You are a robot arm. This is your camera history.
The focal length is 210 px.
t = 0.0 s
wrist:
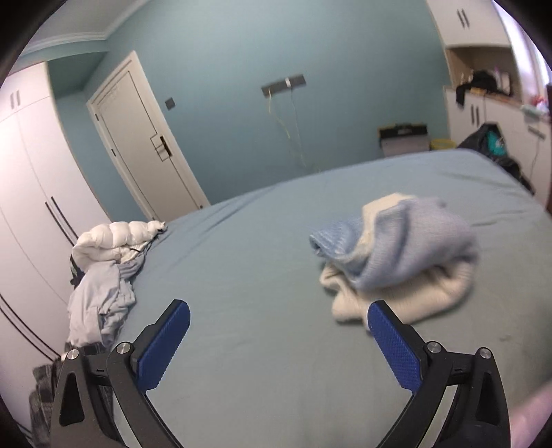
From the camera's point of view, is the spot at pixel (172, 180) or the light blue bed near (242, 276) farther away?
The spot at pixel (172, 180) is deeper.
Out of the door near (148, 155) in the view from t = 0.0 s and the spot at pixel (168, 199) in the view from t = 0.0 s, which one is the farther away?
The spot at pixel (168, 199) in the view from t = 0.0 s lies farther out.
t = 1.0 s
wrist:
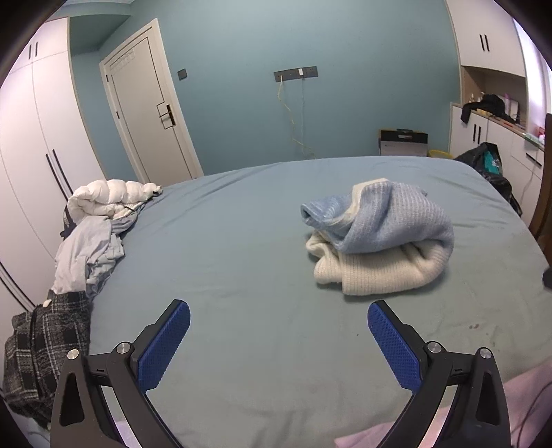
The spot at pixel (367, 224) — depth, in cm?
It's roughly 30.2 cm from the lens.
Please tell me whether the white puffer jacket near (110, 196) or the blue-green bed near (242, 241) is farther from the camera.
The white puffer jacket is the farther one.
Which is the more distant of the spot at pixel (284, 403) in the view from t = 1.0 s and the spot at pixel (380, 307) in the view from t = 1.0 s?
It would be the spot at pixel (284, 403) in the view from t = 1.0 s.
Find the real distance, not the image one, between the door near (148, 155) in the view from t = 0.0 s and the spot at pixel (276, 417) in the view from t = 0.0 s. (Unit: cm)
Somewhere around 210.8 cm.
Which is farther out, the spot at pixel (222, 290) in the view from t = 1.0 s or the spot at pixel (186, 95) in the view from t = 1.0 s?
Looks like the spot at pixel (186, 95) in the view from t = 1.0 s.
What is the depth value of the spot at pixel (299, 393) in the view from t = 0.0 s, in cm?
25.5 cm or so.
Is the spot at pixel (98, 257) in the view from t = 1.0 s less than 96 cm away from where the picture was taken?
Yes.
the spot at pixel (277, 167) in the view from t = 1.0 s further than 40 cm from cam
Yes.
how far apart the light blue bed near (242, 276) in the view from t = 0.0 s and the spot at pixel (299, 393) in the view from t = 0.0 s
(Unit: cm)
Straight line: 31.3 cm.
